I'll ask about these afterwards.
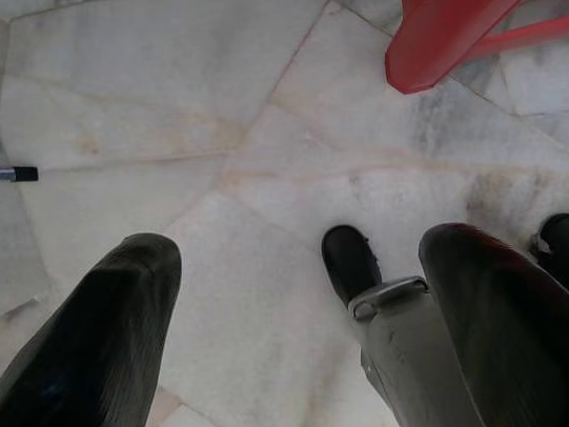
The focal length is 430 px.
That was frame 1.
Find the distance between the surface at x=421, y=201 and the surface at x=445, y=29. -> approximately 26.0 centimeters
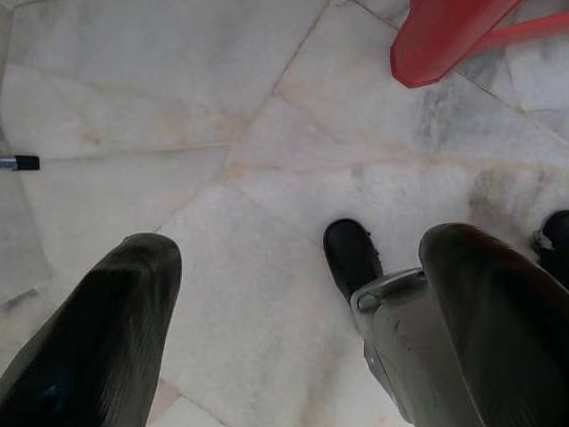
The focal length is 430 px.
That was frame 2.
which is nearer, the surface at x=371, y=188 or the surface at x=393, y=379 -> the surface at x=393, y=379
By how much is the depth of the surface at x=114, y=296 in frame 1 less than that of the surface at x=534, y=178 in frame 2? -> 55.6 centimeters
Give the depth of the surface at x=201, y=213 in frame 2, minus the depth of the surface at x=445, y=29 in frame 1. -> 20.7 centimeters
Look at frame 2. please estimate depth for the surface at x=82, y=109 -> approximately 65.1 centimeters
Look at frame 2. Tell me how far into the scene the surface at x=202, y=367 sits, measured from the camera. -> approximately 64.9 centimeters
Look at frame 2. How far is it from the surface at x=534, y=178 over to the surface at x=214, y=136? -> approximately 46.7 centimeters
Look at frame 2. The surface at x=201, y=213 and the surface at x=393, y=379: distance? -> approximately 43.8 centimeters
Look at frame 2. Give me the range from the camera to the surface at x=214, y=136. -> approximately 64.3 centimeters
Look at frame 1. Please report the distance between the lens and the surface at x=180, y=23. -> approximately 64.3 centimeters
